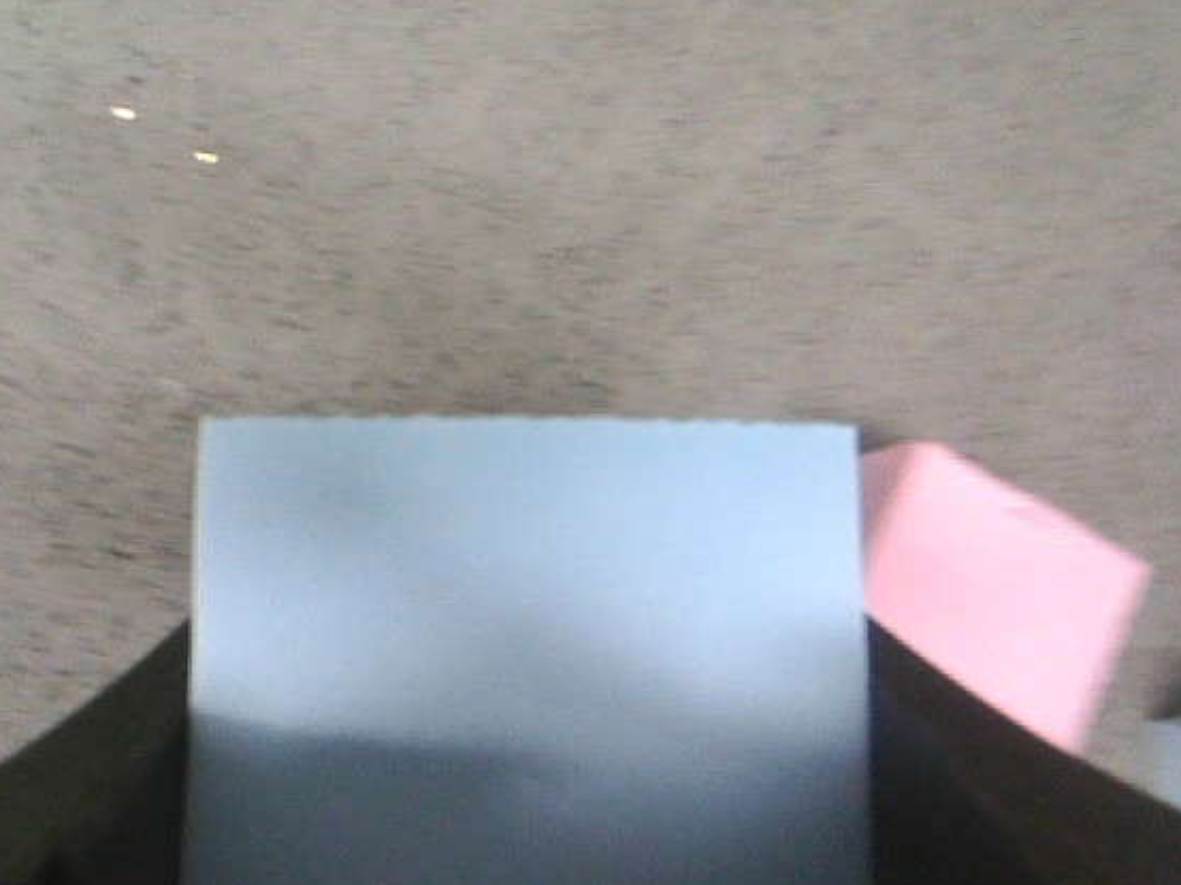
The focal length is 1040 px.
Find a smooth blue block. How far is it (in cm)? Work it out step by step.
Location: (529, 672)
Edges: (192, 699), (866, 699)
Apparent size = 866 - 192 = 674 px
True size ≈ 6.0 cm
Depth = focal length * true size / apparent size = 1040 * 6.0 / 674 = 9.3 cm
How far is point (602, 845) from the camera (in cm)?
9.1
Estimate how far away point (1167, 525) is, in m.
0.31
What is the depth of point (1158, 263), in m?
0.33
